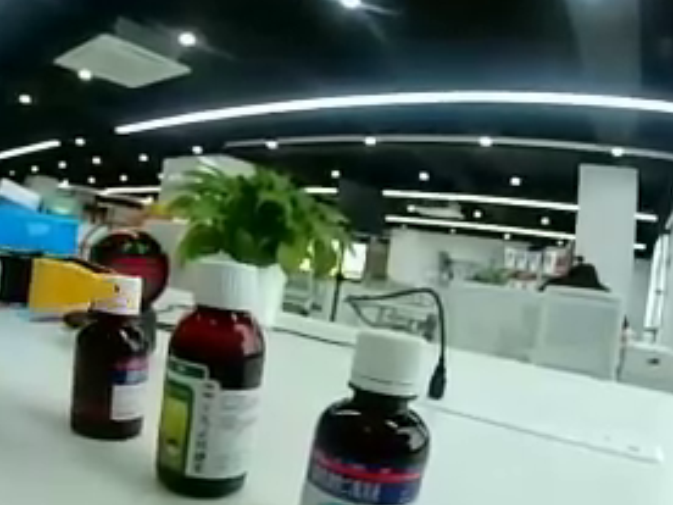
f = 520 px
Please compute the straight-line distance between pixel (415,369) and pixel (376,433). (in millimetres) 28 millimetres
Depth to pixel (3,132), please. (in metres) 4.935 metres
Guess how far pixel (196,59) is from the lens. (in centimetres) 410.5 centimetres
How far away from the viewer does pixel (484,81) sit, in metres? 3.992 metres
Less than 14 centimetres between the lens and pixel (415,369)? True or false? False
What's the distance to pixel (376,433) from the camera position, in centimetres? 18.4 centimetres
